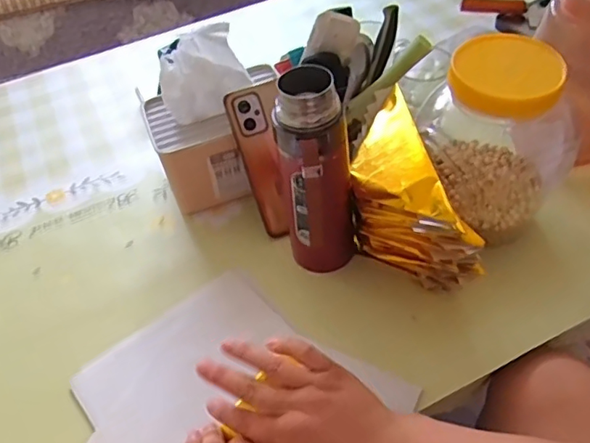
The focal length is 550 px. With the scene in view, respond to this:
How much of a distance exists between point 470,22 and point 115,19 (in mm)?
840

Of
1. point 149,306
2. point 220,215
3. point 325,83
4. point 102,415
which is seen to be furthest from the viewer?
point 220,215

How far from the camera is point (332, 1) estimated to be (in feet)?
3.159

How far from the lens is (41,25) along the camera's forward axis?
4.110 ft

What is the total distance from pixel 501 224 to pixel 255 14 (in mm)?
661

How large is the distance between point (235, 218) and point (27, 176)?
0.312 metres

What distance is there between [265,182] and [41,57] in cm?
93.8

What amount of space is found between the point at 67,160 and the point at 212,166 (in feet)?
0.874

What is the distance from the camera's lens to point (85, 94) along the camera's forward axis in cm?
85.7

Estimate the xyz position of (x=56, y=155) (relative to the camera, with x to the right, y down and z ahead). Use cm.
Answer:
(-33.4, -9.3, 77.4)

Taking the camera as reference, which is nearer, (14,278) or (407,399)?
(407,399)

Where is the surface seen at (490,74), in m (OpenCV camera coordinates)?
(0.169, -0.127, 0.472)

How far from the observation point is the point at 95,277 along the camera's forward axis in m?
0.619

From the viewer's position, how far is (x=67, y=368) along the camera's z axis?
549mm

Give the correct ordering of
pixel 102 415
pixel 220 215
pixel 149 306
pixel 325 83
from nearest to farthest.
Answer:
pixel 325 83
pixel 102 415
pixel 149 306
pixel 220 215

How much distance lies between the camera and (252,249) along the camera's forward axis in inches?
24.52

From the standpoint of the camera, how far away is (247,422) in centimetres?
42.2

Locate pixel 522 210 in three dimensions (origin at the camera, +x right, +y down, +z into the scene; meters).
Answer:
(0.231, -0.011, 0.553)

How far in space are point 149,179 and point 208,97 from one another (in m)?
0.157

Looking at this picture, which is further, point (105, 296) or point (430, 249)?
point (105, 296)

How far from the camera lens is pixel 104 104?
83.3 centimetres

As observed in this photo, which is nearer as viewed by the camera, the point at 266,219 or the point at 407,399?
the point at 407,399

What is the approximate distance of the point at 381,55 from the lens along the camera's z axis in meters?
0.609
